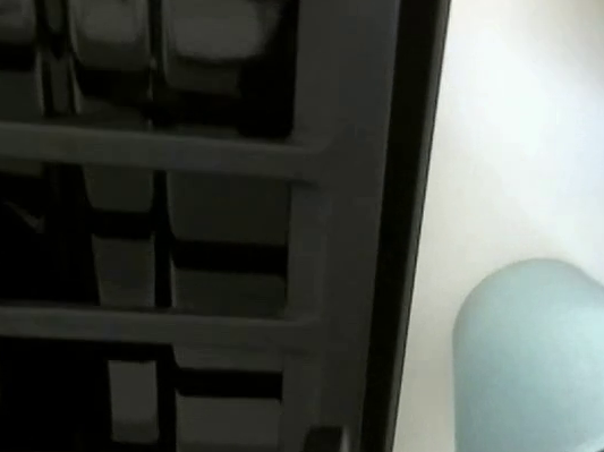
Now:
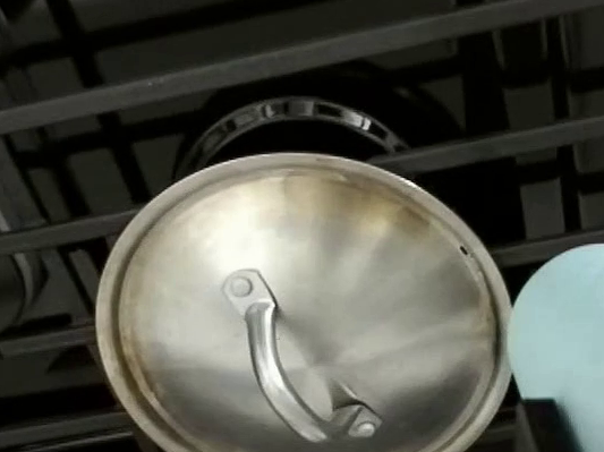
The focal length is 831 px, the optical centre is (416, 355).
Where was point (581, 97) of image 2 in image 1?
[185, 275]
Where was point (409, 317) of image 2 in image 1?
out of view
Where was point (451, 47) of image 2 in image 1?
[2, 165]
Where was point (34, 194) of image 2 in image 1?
out of view
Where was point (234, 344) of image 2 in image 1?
out of view
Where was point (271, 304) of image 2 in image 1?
out of view
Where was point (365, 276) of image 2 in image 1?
out of view
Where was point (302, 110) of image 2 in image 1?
out of view
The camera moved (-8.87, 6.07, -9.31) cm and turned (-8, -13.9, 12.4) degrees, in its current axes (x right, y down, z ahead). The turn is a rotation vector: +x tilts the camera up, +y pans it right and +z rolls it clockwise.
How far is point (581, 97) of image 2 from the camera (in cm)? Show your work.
In image 1: (185, 275)
Lens distortion: small
With the camera's turn undone = (185, 275) rotated by (8, 13.9, -12.4) degrees = (365, 191)
Disparity in x = 365 - 581 = -216 px
Pixels from centre = 365 - 416 = -51 px
Depth = (focal length * move right - pixels from centre * move ahead) / disparity = (831 * (-8.87) - (-51) * (-9.31)) / (-216) = (-7370.97 - 474.81) / (-216) = -7845.78 / (-216) = 36.3 cm
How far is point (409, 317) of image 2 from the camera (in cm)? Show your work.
In image 1: out of view, so can't triangulate
Estimated depth: about 38.6 cm
